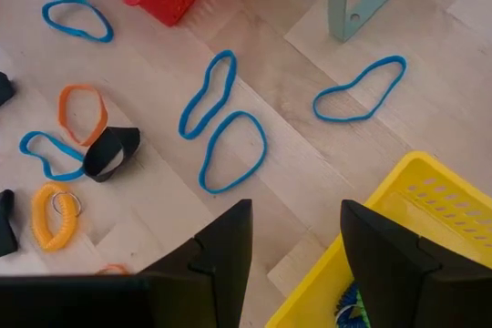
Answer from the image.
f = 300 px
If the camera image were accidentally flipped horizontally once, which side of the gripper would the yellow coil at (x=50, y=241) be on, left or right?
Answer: right
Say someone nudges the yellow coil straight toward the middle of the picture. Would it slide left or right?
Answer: right
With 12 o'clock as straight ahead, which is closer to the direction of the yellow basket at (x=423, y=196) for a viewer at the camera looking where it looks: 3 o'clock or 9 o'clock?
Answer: 3 o'clock
